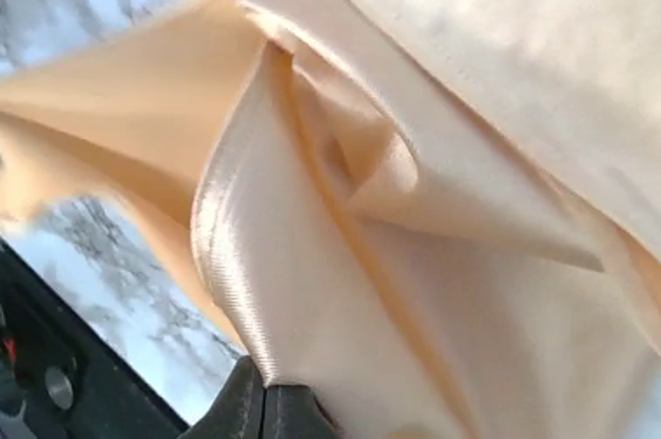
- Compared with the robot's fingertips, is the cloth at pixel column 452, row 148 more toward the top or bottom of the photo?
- Top
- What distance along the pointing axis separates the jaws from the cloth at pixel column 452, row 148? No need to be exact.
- 7 cm
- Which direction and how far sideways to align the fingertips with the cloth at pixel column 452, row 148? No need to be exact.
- Right: 5 cm
